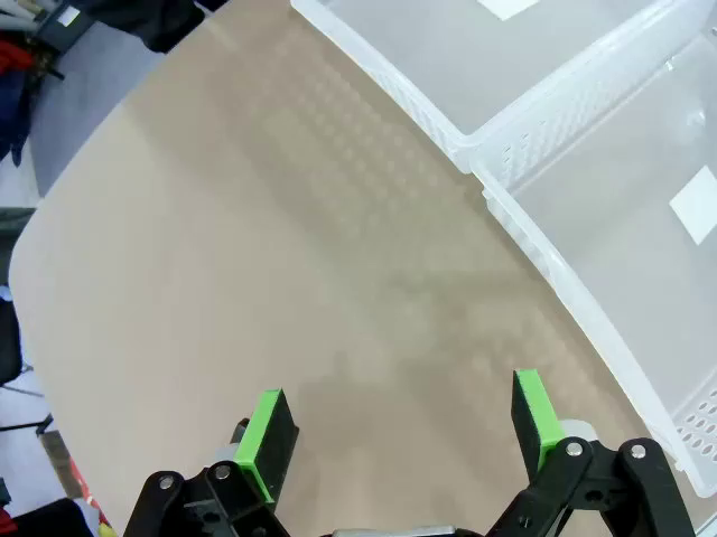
pixel (662, 169) depth (inches) = 8.3
camera-to-pixel (669, 192) distance (inches) = 8.2
pixel (610, 483) vs pixel (214, 87) farther = pixel (214, 87)
real distance pixel (669, 192) to pixel (662, 169) (inches) = 0.7
distance from pixel (610, 483) to pixel (214, 87) (inches) = 14.0
depth reading for pixel (390, 406) (inches) = 9.5
pixel (294, 284) depth beyond pixel (547, 92) (inches) = 3.9
measured distance pixel (390, 406) to pixel (547, 92) (inches) = 7.8
